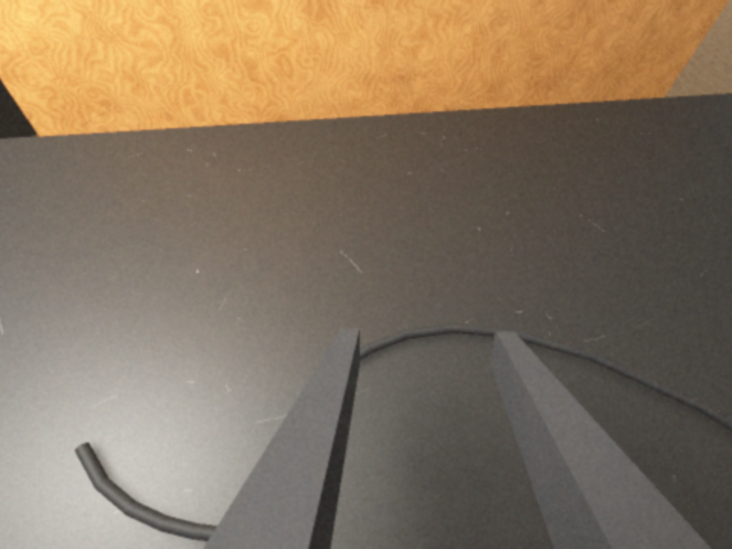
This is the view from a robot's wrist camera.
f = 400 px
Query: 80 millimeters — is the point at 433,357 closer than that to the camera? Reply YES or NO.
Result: NO
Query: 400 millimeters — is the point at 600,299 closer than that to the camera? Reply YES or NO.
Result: YES
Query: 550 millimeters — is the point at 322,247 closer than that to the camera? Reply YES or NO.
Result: YES
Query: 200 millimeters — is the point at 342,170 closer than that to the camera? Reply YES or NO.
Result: NO
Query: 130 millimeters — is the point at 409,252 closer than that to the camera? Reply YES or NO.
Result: NO
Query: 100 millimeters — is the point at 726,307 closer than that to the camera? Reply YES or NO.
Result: NO
